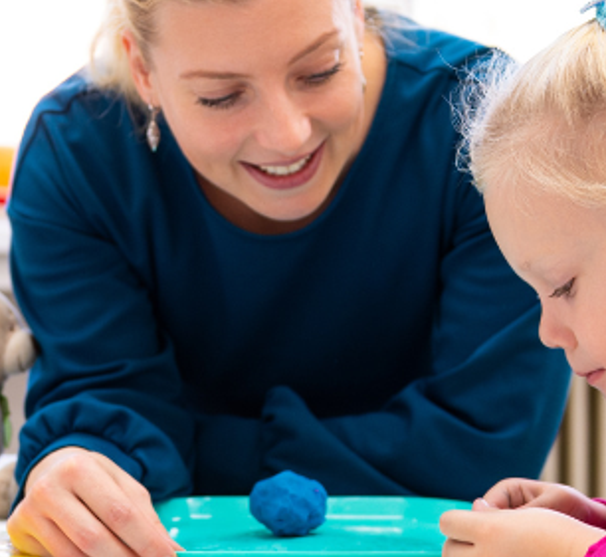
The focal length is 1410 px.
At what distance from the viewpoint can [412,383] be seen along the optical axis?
4.01 feet

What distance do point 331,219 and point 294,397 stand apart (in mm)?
160

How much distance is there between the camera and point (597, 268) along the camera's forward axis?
32.7 inches

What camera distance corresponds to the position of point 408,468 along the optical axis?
115cm

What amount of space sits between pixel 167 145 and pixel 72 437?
0.31 meters

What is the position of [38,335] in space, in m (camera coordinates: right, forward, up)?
(-0.23, 1.20, -0.05)

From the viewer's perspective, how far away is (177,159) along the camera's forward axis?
125 cm

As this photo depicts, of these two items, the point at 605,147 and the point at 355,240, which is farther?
the point at 355,240

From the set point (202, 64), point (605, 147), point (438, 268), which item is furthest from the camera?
point (438, 268)

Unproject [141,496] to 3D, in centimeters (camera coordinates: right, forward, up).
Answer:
(-10, 90, -14)

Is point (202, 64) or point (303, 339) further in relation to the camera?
point (303, 339)

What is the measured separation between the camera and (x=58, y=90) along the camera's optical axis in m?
1.29

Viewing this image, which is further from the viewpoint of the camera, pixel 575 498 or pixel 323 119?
pixel 323 119

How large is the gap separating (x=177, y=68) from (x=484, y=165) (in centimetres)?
31

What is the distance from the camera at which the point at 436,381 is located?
1180 mm

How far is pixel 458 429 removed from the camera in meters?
1.15

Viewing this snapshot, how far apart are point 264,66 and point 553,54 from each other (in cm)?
27

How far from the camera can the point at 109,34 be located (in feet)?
4.05

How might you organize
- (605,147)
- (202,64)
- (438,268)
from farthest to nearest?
(438,268) → (202,64) → (605,147)

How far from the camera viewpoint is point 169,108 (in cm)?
115

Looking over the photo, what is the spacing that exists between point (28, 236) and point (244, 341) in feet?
0.72

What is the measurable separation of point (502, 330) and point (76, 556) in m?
0.46

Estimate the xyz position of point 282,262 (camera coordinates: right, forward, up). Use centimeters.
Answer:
(-2, 125, 1)
